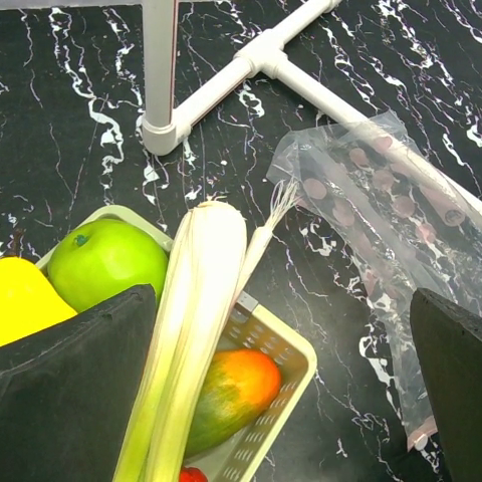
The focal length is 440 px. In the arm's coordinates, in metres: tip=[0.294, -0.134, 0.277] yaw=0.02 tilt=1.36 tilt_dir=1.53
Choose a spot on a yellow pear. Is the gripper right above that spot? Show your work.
Yellow pear: pixel (21, 306)
Going straight down, the gripper lands at: (213, 387)
Gap right in the picture ≈ -0.122 m
Gap up in the picture ≈ 0.030 m
Picture right, in the arm's axes = (cos(yaw), sin(yaw)) = (cos(0.02), sin(0.02)) = (1.000, 0.020)
Picture up, in the arm's axes = (-sin(yaw), cos(yaw)) = (-0.020, 1.000)
Move = gap right × picture right + gap up × picture up = -0.122 × (1.000, 0.020) + 0.030 × (-0.020, 1.000) = (-0.123, 0.028) m
Target = tip + move = (0.294, -0.134) + (-0.123, 0.028) = (0.171, -0.106) m
Distance to move = √((-0.123)² + 0.028²) = 0.126 m
Lined up (within 0.02 m)? 0.126 ≥ 0.02, so no
